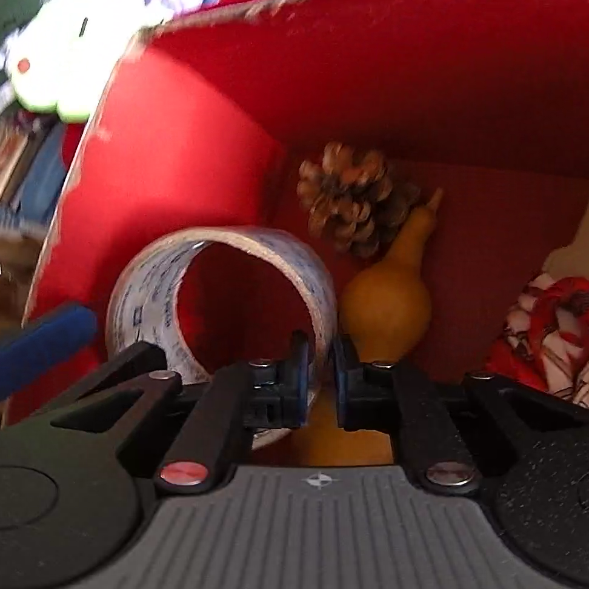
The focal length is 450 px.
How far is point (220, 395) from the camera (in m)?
0.08
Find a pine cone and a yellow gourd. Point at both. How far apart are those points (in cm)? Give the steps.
Pine cone: at (352, 197), depth: about 19.8 cm
Yellow gourd: at (386, 304), depth: about 17.5 cm
Offset across the image: about 4.5 cm
Depth offset = 19.8 - 17.5 = 2.3 cm
Total distance = sqrt(offset across the image^2 + depth offset^2) = sqrt(4.5^2 + 2.3^2) = 5.1 cm
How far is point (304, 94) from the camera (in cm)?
19.4
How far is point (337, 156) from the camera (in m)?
0.20
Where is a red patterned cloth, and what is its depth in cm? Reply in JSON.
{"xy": [558, 345], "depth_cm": 13.7}
